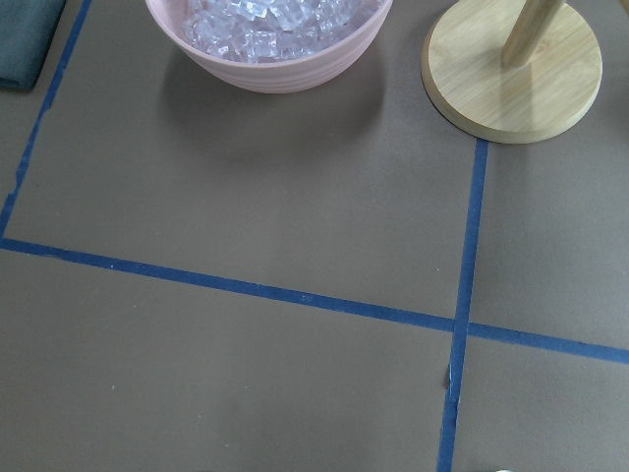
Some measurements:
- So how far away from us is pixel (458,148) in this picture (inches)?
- ~15.2 inches
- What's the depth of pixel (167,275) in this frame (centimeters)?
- ~37.7 centimeters
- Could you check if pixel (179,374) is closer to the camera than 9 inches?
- no
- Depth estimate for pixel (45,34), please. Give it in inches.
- ~17.4 inches
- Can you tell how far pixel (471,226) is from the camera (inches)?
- ~14.5 inches
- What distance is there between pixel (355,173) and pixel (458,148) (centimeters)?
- ~9.0 centimeters
